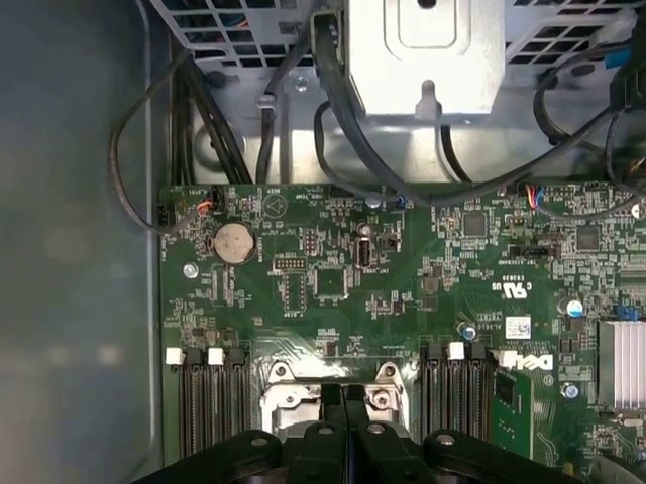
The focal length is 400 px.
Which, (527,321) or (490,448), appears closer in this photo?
(490,448)

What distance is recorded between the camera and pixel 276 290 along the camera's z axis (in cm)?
20.7

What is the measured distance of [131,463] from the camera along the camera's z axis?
0.595 feet

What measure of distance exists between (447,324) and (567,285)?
6.5 cm

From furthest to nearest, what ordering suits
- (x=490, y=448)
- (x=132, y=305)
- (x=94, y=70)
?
1. (x=132, y=305)
2. (x=94, y=70)
3. (x=490, y=448)

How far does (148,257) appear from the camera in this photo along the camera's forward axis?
20.1 cm

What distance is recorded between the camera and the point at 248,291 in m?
0.207

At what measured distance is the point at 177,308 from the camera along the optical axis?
20.8cm

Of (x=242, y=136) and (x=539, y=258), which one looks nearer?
(x=539, y=258)

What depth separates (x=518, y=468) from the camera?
0.093m

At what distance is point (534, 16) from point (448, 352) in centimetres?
15.1

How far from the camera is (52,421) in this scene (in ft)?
0.426

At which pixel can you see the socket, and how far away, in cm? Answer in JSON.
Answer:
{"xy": [284, 396], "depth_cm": 20.2}

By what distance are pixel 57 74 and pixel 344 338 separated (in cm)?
16.3

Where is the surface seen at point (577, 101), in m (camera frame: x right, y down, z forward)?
(0.141, -0.080, 0.217)

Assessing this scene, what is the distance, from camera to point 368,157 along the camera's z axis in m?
0.150

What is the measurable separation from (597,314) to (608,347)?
0.017 meters

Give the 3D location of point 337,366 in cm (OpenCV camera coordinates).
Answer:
(0.9, 6.2, 20.6)
